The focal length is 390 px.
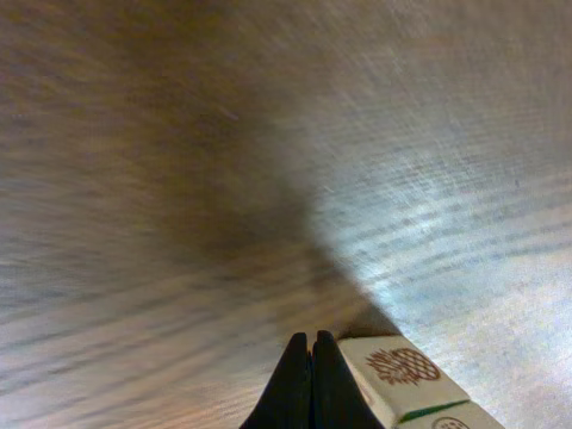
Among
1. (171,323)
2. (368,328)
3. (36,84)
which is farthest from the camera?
(368,328)

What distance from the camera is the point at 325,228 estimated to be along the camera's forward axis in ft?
0.340

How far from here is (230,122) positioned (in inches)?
3.34

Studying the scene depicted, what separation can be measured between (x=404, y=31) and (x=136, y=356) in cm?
10.3

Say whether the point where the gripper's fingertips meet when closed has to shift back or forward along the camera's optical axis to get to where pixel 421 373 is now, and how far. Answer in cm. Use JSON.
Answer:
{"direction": "forward", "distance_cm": 2.1}

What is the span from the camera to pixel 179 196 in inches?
3.42

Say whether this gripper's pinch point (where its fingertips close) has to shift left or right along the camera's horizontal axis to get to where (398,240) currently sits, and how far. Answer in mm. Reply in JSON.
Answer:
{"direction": "right", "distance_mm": 27}

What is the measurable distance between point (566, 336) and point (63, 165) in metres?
0.217

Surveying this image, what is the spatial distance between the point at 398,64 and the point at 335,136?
0.024 metres

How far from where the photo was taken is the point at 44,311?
8.6cm

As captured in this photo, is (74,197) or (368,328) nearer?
(74,197)

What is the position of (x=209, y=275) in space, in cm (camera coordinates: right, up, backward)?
(-1.9, -1.5, -9.7)

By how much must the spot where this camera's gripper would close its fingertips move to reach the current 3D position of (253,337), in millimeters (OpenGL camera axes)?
(-15, 0, -14)

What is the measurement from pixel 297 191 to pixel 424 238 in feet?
0.157

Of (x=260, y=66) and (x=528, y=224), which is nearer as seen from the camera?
(x=260, y=66)

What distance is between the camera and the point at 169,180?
8.5 centimetres

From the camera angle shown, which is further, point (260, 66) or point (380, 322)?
point (380, 322)

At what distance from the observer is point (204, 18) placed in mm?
76

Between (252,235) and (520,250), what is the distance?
0.344 feet

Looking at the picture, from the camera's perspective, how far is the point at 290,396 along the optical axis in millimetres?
65

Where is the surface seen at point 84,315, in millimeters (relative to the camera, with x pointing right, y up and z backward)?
(-45, -22, -89)

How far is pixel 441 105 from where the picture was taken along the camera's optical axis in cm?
10.2

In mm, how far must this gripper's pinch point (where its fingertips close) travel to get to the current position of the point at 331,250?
27

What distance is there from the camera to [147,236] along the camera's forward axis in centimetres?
8.8

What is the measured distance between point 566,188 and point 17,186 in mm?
165

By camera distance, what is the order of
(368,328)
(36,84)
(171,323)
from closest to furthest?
1. (36,84)
2. (171,323)
3. (368,328)

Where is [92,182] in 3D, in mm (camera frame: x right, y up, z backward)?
(-38, 6, -80)
